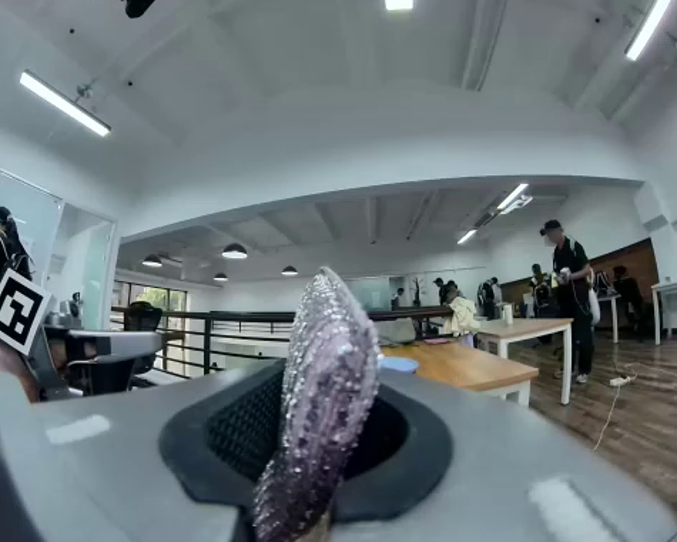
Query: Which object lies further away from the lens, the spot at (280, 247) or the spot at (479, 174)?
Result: spot at (280, 247)
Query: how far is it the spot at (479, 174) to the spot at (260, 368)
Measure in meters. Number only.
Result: 2.40
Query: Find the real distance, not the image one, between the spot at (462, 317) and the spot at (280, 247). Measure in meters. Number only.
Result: 6.06
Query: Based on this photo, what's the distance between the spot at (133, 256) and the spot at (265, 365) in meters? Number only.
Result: 6.78
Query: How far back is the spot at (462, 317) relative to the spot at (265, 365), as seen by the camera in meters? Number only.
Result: 1.50
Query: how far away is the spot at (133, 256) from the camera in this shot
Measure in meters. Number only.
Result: 4.22
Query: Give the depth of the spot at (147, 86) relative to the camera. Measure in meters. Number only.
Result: 1.50
